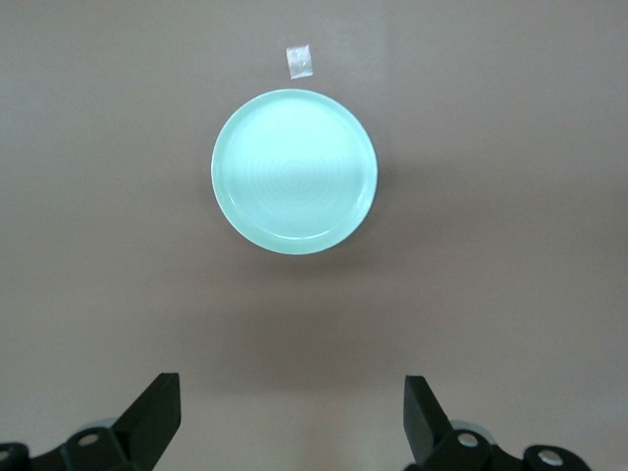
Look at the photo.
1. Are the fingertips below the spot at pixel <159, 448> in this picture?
No.
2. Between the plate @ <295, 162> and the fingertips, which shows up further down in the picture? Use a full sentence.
In the picture, the fingertips appear further down.
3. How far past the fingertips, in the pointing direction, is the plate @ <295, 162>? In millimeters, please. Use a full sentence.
The fingertips would come level with the plate @ <295, 162> after a forward move of 278 millimeters.
